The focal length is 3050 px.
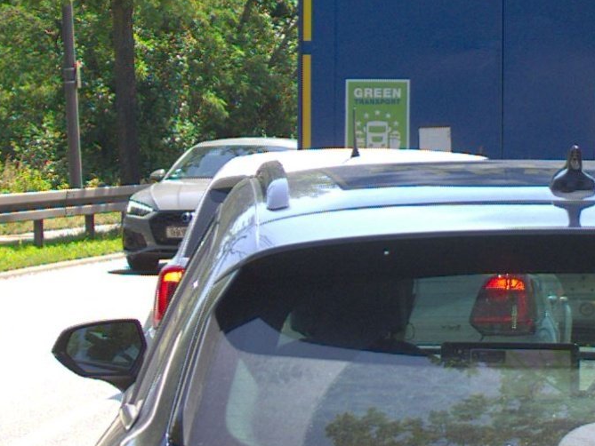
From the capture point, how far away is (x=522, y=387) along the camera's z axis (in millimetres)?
4254

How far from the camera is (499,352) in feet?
14.0

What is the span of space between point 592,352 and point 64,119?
48.5 m

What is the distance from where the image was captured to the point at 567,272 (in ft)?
14.1

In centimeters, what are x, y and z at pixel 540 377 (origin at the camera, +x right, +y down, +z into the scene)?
(35, 22, 434)

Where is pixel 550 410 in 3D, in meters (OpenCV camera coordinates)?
(0.35, 0.26, 4.20)

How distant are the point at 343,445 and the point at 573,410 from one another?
35 cm

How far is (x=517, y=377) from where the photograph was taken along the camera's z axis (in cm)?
434

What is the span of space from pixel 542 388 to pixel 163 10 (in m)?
38.6

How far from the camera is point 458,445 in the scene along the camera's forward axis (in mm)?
4137

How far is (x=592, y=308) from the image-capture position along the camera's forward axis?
170 inches

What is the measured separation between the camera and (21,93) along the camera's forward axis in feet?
183

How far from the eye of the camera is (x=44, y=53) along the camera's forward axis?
54.5 metres

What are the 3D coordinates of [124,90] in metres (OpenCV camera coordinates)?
(-2.85, -2.17, 50.09)

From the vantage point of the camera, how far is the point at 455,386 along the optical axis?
417 centimetres
